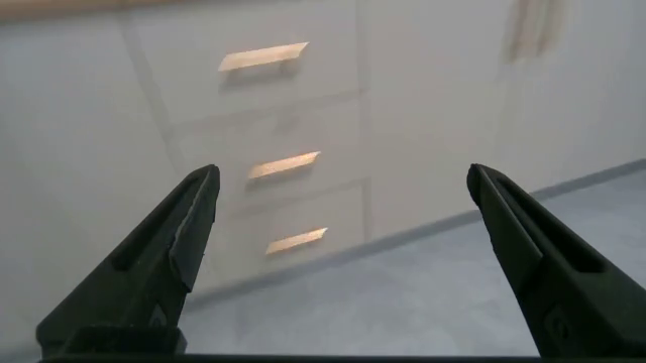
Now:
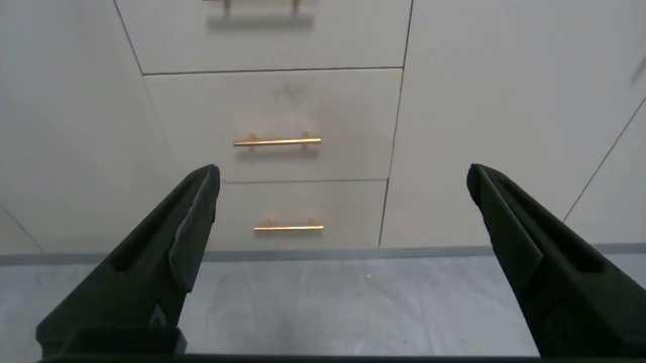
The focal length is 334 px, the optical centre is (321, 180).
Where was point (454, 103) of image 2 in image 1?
[399, 111]
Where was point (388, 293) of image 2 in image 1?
[386, 275]
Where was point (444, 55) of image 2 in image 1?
[387, 79]
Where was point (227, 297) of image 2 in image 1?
[253, 323]
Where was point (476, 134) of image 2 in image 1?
[418, 131]
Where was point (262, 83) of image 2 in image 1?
[264, 122]
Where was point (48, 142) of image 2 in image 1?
[68, 217]
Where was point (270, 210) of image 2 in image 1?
[275, 232]
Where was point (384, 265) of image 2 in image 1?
[374, 256]
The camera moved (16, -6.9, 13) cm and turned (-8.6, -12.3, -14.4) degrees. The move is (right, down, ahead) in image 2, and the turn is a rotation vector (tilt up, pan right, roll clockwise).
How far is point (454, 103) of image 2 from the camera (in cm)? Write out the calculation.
Match in image 1: (399, 111)
Lens distortion: small
Corrected for the turn = (399, 111) rotated by (8.6, 12.3, 14.4) degrees = (508, 83)
Shift in x = 508 - 454 = 54 px
Pixels from centre = 508 - 321 = 187 px
Depth = (focal length * move right - pixels from centre * move ahead) / shift = (334 * 16 - 187 * 13) / 54 = (5344 - 2431) / 54 = 2913 / 54 = 53.9 cm
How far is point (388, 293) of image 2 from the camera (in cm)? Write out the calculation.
Match in image 1: (386, 275)
Lens distortion: small
Corrected for the turn = (386, 275) rotated by (8.6, 12.3, 14.4) degrees = (440, 249)
Shift in x = 440 - 388 = 52 px
Pixels from centre = 440 - 321 = 119 px
Depth = (focal length * move right - pixels from centre * move ahead) / shift = (334 * 16 - 119 * 13) / 52 = (5344 - 1547) / 52 = 3797 / 52 = 73.0 cm
